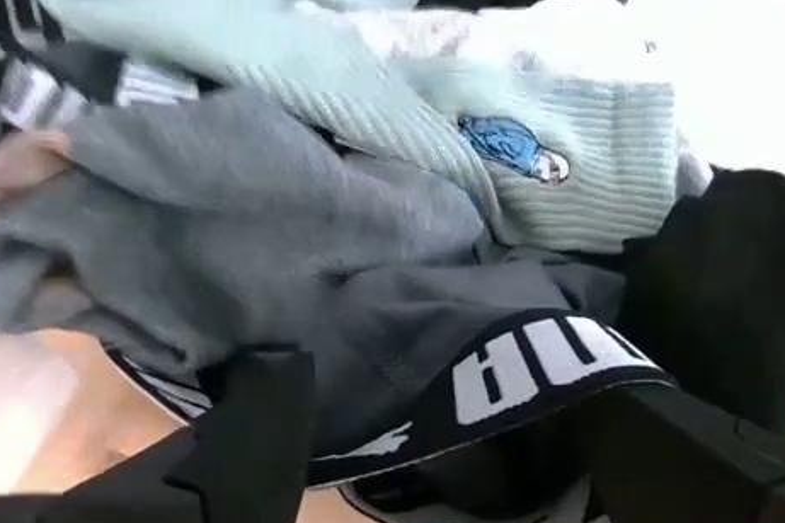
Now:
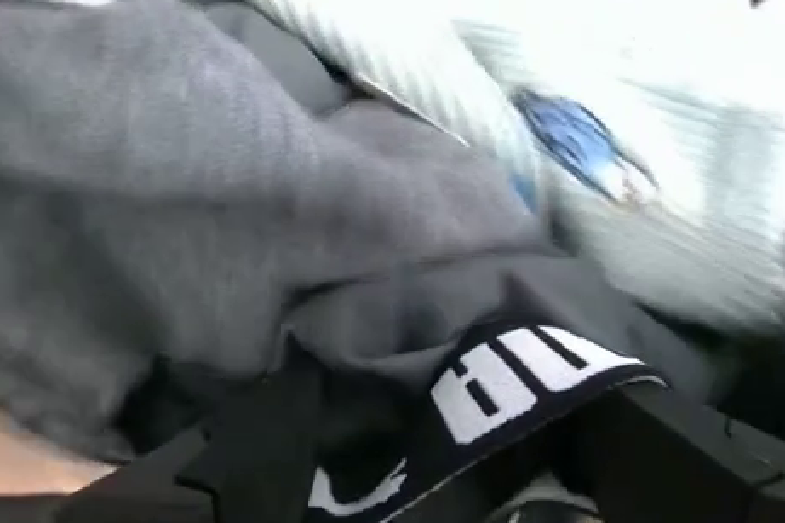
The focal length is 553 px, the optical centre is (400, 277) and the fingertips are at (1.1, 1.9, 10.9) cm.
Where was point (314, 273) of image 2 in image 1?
[347, 262]
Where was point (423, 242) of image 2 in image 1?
[423, 237]
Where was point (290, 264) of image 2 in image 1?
[330, 257]
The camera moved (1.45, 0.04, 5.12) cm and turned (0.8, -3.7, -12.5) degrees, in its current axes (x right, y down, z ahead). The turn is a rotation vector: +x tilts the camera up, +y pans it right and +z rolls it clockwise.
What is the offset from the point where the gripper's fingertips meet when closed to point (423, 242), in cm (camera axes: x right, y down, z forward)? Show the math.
Match in image 1: (423, 237)
Lens distortion: small
Corrected for the turn = (423, 237) rotated by (-0.8, 3.7, 12.5) degrees = (466, 254)
Parallax in x = 466 - 423 = 43 px
Pixels from centre = 466 - 400 = 66 px
Depth = (focal length · move right - pixels from centre · move ahead) / parallax = (553 · 1.45 - 66 · 5.12) / 43 = (801.85 - 337.92) / 43 = 463.93 / 43 = 10.8 cm
Right of the camera = (x - centre x) · depth / focal length = (423 - 400) · 10.8 / 553 = 0.4 cm
Down from the camera = (y - centre y) · depth / focal length = (242 - 277) · 10.8 / 553 = -0.7 cm
From the fingertips = (right, down, depth) - fingertips = (0.4, -0.7, 10.8) - (1.1, 1.9, 10.9) = (-0.7, -2.6, -0.1) cm
Between the fingers? no
